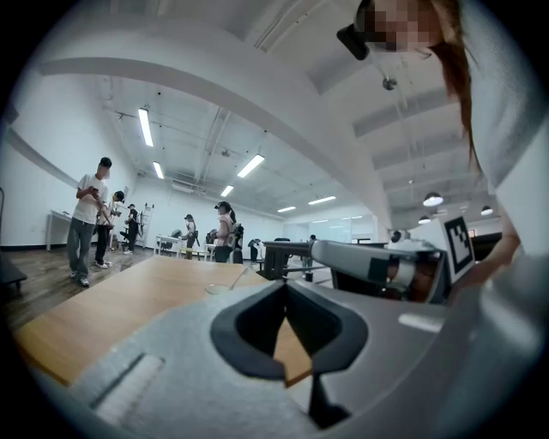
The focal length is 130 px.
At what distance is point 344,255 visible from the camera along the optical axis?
0.099 metres

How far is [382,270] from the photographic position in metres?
0.077

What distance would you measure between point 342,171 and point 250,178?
11.745ft

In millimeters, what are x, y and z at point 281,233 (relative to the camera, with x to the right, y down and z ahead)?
(227, 683, 5509)

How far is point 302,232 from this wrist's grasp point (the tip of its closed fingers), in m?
5.360

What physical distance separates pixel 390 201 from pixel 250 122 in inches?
249.56

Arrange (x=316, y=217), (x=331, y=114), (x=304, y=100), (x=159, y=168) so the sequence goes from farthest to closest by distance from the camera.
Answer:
(x=316, y=217) → (x=159, y=168) → (x=331, y=114) → (x=304, y=100)

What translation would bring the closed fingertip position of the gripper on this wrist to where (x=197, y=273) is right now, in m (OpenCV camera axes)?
(-0.464, 0.273, 0.538)

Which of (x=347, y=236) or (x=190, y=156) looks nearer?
(x=190, y=156)

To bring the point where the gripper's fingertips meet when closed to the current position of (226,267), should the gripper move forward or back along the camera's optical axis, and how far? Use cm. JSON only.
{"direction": "forward", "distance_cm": 84.9}

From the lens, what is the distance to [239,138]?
2.737 metres

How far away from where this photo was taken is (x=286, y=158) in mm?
3338

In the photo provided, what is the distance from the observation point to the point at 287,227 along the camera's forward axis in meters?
5.569

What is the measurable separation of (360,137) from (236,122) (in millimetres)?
2709

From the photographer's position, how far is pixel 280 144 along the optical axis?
2.849 metres

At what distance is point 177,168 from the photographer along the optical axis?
12.321 ft

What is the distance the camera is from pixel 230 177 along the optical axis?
4.626 meters

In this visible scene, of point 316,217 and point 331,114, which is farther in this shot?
point 316,217

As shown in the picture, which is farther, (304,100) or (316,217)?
(316,217)

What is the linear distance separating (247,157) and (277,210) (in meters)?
2.748

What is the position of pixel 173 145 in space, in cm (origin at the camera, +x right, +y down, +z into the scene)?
(-276.7, -195.7, 266.5)

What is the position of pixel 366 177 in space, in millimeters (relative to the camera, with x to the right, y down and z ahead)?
(1972, -875, 2430)

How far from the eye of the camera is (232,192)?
199.14 inches

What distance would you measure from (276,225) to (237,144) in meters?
3.506

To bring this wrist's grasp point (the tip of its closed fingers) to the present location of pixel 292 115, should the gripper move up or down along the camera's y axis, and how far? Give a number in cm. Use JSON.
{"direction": "up", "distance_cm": 107.2}

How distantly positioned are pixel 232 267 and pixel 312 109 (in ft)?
6.601

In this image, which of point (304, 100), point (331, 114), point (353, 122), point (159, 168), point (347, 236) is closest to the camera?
point (304, 100)
